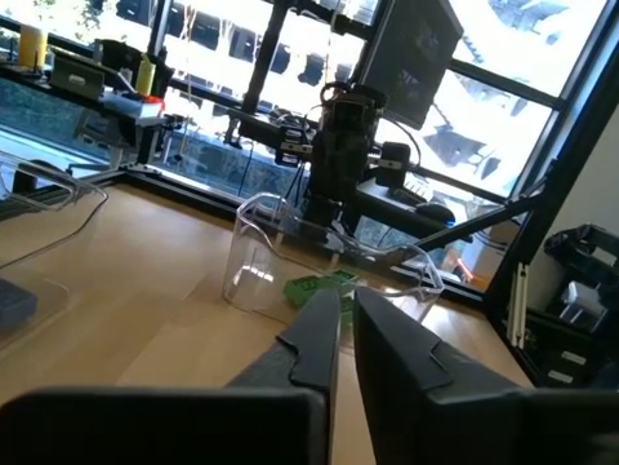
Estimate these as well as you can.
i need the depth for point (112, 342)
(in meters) I'd estimate 0.36 meters.
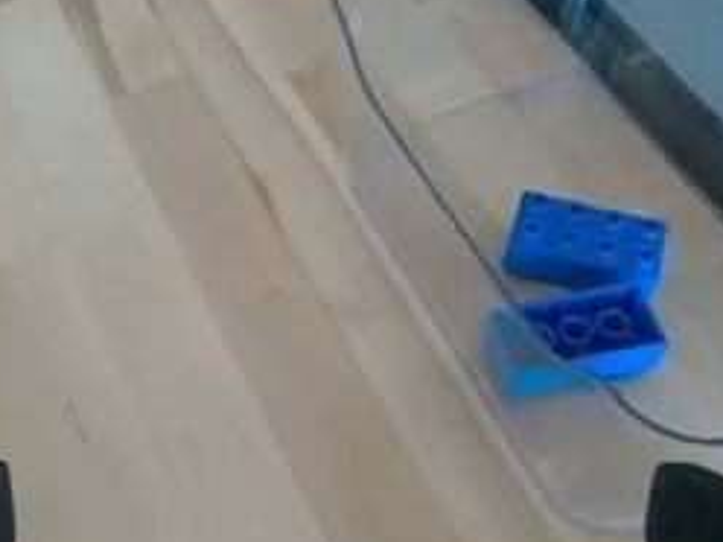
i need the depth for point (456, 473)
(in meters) I'd estimate 0.38 meters.
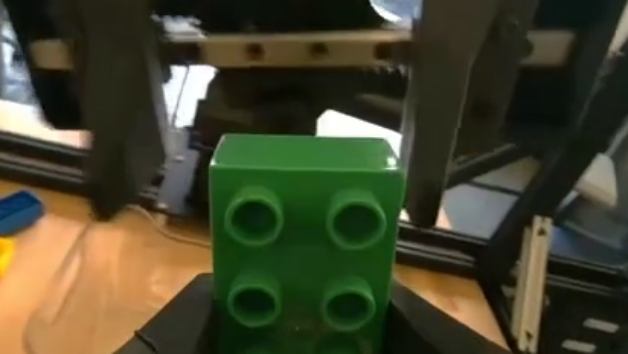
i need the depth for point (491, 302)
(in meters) I'd estimate 0.63 meters.
